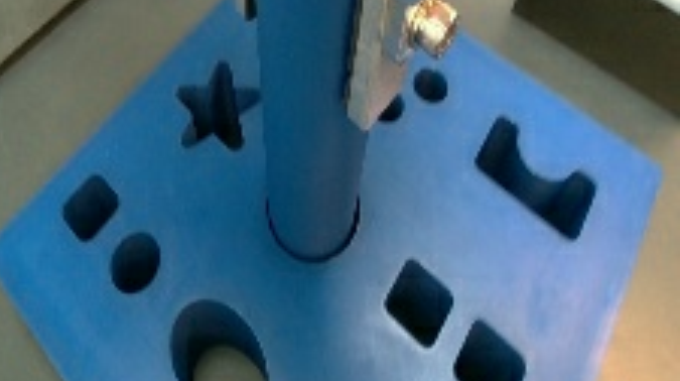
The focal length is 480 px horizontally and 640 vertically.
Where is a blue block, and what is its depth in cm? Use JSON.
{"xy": [448, 361], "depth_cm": 19.0}
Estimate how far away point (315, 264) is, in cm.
21.0
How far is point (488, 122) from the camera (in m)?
0.24
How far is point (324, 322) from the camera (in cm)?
19.9
